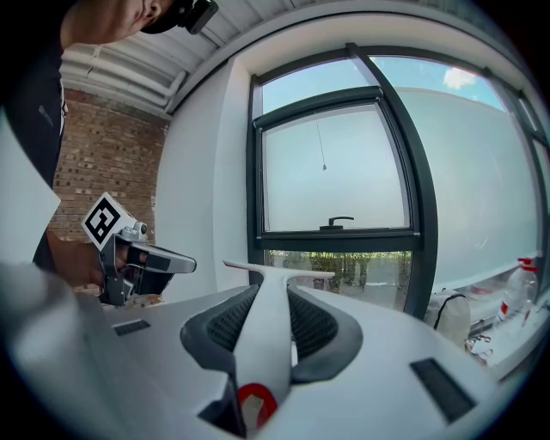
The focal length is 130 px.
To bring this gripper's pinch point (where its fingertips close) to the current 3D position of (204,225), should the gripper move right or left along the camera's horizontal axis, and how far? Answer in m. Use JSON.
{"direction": "left", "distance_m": 0.333}

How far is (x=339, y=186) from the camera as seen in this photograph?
0.64m

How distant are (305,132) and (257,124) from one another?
13.25 inches

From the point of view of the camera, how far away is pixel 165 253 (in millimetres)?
158

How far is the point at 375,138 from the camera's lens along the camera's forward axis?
1.773 feet

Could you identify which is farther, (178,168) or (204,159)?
(178,168)

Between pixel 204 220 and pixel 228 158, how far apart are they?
36.2 cm

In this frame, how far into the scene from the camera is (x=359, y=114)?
0.57 metres

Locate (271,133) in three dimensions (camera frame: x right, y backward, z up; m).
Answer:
(-0.022, -0.842, 0.644)

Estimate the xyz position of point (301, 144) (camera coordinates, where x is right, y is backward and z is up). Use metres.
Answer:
(0.166, -0.743, 0.487)

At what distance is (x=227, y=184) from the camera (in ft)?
2.14

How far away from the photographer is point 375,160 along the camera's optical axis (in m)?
0.55

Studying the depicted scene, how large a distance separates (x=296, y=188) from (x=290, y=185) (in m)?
0.05

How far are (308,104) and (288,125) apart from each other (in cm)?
21.1

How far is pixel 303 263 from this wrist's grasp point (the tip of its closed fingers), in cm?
70.3

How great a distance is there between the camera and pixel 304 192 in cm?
73.3

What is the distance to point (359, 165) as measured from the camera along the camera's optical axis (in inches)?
23.21

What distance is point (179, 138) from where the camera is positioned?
2.749 ft

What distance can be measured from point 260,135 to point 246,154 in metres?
0.17

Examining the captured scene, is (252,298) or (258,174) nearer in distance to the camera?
(252,298)

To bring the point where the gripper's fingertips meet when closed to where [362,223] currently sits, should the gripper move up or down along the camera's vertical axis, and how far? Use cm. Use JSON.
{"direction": "up", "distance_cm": 4.6}

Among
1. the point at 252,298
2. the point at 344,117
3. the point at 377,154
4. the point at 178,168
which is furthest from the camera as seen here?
the point at 178,168

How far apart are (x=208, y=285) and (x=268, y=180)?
0.73m

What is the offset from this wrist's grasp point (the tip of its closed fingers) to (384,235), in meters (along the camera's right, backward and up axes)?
(0.497, -0.371, -0.007)

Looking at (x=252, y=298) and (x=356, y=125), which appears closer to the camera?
(x=252, y=298)

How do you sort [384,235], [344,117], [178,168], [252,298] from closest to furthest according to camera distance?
[252,298] → [384,235] → [344,117] → [178,168]

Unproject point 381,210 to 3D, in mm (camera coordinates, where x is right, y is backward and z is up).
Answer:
(531, -543, 58)
